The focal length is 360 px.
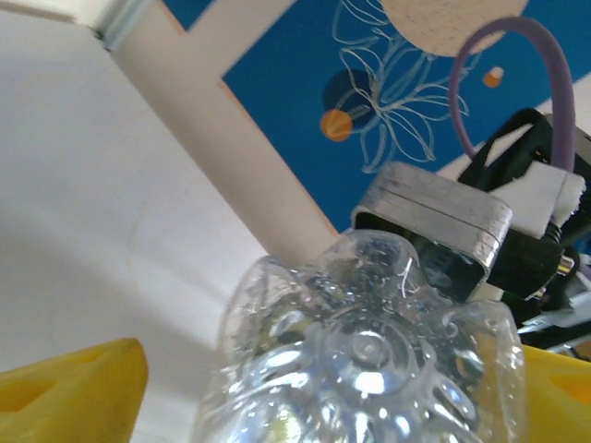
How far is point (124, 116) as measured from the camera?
64.7cm

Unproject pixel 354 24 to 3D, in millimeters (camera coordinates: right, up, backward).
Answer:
(105, 355, -652)

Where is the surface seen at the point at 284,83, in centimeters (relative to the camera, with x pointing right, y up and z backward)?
(-2.2, 27.3, -71.8)

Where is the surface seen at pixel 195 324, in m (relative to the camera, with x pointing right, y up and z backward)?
(-0.145, -0.148, -0.520)

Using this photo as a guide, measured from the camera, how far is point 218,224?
690 mm

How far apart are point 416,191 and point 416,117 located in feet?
2.034

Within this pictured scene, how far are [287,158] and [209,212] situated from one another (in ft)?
0.665

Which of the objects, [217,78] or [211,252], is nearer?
[211,252]

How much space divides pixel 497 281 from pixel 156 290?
47.1 cm

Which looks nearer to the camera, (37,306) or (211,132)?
(37,306)

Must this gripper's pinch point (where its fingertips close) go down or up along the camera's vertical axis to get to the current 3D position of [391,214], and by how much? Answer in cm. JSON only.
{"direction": "up", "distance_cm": 3.7}

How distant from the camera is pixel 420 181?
10.7 centimetres

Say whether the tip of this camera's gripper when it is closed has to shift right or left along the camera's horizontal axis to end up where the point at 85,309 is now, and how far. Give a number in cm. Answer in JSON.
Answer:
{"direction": "left", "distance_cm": 24.2}

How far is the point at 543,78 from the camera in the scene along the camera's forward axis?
0.576 m

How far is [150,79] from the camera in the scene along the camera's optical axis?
2.618ft

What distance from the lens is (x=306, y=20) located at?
0.672 metres

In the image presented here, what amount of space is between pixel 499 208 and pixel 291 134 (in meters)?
0.673

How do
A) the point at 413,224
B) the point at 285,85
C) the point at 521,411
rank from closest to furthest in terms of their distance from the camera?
1. the point at 521,411
2. the point at 413,224
3. the point at 285,85

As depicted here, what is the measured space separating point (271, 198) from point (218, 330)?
0.342m

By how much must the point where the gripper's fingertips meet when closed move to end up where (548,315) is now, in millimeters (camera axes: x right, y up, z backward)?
(157, -24, -133)

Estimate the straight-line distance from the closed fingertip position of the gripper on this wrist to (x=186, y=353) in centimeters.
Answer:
44.0

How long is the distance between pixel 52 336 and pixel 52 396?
14.92 inches

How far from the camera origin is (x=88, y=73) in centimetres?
63.6

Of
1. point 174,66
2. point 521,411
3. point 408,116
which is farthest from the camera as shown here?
point 174,66

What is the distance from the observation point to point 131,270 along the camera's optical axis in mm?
487

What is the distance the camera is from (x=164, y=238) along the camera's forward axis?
564 millimetres
